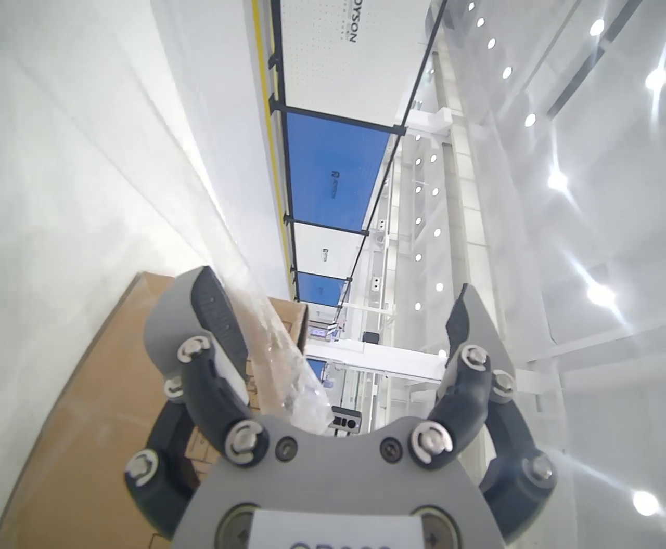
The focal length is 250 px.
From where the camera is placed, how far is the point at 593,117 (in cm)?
411.8

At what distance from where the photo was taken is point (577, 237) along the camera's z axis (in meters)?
4.492

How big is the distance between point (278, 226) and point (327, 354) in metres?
4.276

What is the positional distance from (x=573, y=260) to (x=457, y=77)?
241.22 inches

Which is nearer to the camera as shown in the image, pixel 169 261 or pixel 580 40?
pixel 169 261

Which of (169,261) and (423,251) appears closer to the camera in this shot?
(169,261)

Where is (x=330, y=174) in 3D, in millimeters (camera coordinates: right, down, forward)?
(-84, -1071, 2632)

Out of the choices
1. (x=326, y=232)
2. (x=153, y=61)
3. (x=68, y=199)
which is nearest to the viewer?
(x=68, y=199)

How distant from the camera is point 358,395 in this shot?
7454mm

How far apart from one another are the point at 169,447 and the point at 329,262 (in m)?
4.123

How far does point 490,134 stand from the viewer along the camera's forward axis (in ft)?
20.952

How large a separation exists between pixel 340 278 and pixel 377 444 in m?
4.448

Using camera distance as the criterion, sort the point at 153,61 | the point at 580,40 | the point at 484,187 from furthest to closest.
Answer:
the point at 484,187 → the point at 580,40 → the point at 153,61

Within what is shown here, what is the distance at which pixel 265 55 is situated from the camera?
170.9 centimetres

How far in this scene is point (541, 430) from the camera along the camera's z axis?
447.3 cm

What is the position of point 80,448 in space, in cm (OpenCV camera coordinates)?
(-17.3, 11.7, 15.0)

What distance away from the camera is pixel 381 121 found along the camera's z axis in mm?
2075

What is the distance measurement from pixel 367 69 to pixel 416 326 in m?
6.712

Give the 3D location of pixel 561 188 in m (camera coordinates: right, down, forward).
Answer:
(4.526, -1.754, 4.791)

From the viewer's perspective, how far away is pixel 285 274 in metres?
4.264

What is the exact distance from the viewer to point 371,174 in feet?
8.399

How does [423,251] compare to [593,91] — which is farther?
[423,251]

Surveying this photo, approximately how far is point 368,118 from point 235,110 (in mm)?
1086
